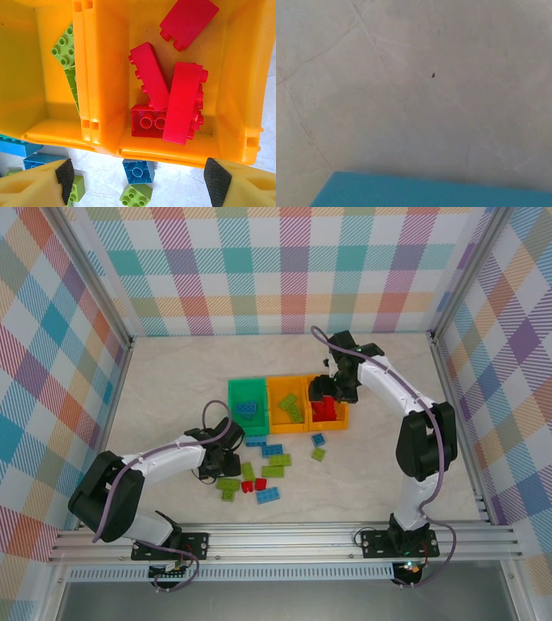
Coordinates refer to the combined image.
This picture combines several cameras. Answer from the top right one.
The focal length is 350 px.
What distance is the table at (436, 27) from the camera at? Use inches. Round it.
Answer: about 3 in
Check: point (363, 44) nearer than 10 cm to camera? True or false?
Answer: true
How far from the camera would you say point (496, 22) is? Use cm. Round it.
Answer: about 8 cm
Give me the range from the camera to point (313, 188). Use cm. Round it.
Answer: about 10 cm
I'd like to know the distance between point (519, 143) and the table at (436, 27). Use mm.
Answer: about 37 mm
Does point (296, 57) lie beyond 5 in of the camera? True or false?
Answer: false
